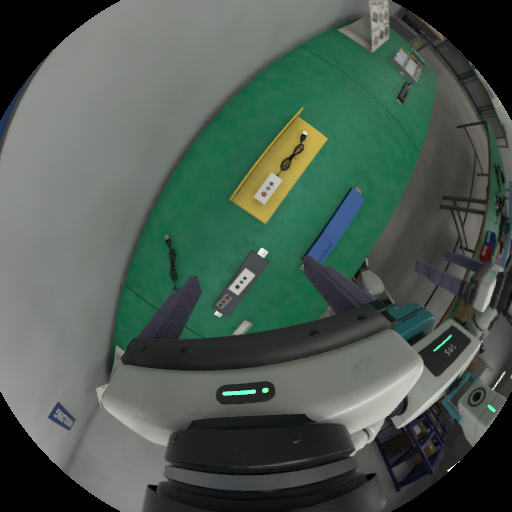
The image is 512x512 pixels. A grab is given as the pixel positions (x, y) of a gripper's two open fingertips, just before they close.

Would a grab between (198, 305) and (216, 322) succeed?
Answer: No

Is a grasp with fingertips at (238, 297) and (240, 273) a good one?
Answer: No

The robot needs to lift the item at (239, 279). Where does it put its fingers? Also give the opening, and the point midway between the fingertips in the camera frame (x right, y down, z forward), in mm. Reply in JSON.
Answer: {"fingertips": [[226, 279], [250, 293]], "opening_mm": 84, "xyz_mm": [-51, 89, 503]}

